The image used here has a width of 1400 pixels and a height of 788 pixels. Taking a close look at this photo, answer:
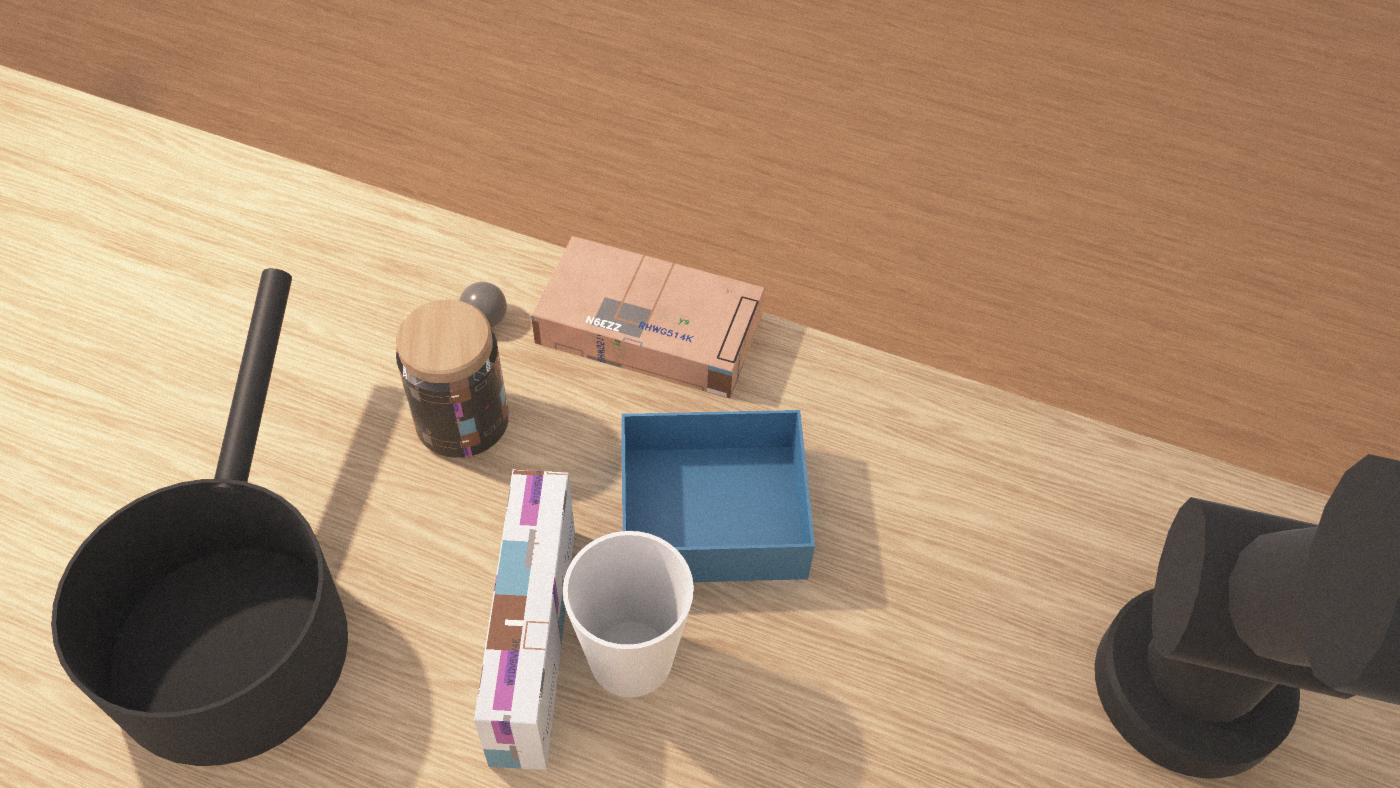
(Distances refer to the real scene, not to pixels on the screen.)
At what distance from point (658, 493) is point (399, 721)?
0.252m

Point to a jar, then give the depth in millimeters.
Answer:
(452, 378), 918 millimeters

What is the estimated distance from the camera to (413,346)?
923 millimetres

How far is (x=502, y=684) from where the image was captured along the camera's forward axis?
808 mm

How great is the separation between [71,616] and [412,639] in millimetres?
222

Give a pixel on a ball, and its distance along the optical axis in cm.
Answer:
[486, 301], 104.8 cm

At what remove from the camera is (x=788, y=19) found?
236.8 cm

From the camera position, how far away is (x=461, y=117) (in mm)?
2197

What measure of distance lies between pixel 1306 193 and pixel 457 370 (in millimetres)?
1741

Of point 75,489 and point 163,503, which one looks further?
point 75,489

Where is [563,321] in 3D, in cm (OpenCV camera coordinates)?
(-11.0, -5.8, 103.6)

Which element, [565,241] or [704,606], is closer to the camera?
[704,606]

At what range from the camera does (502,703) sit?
801mm

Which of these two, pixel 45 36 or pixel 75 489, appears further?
pixel 45 36

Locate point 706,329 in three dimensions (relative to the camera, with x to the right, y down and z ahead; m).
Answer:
(0.005, -0.052, 1.035)

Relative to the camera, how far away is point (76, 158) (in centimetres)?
117.8

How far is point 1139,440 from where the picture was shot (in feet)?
3.382

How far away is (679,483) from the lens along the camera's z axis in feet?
3.257

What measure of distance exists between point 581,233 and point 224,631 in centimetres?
122.7
